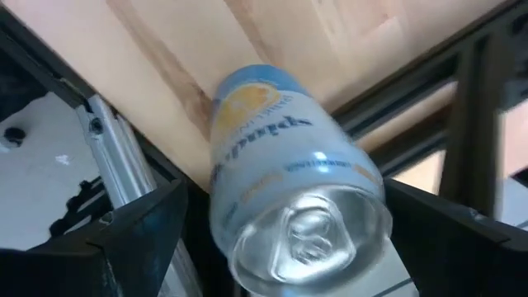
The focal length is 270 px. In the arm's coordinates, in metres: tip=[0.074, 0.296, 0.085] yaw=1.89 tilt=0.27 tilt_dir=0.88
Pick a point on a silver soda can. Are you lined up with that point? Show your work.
Silver soda can: at (301, 219)
Going straight down, the gripper lands at: (289, 194)
Error right in the image ≈ 0.000 m
Error up in the image ≈ 0.003 m
Image right, in the arm's axes = (cos(yaw), sin(yaw)) = (cos(1.89), sin(1.89)) = (-0.314, 0.949)
Image up, in the arm's axes = (-sin(yaw), cos(yaw)) = (-0.949, -0.314)
Move = error right * image right + error up * image up = 0.000 * (-0.314, 0.949) + 0.003 * (-0.949, -0.314) = (-0.003, -0.001) m
Goal = tip + move = (0.074, 0.296) + (-0.003, -0.001) = (0.071, 0.295) m
Distance to move = sqrt((-0.003)^2 + (-0.001)^2) = 0.003 m
Lined up (within 0.02 m)? 0.003 < 0.02, so yes
